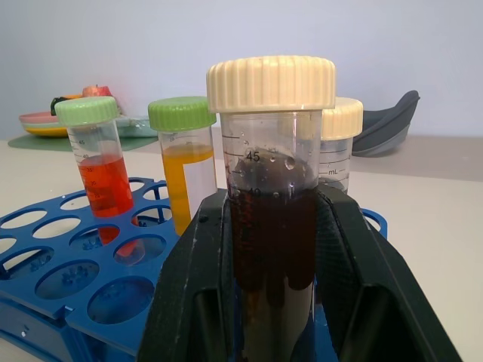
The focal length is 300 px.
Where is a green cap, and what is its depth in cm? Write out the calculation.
Position in the image: (89, 109)
Edge pixels: (56, 114), (117, 107)
Span in pixels = √((117 − 56)² + (114 − 107)²) = 61 px
Physical span ≈ 3.4 cm
Distance = focal length × physical span / span in pixels = 300 × 3.4 / 61 = 16.7 cm
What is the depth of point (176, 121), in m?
0.142
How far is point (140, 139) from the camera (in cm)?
58.4
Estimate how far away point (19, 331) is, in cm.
14.5
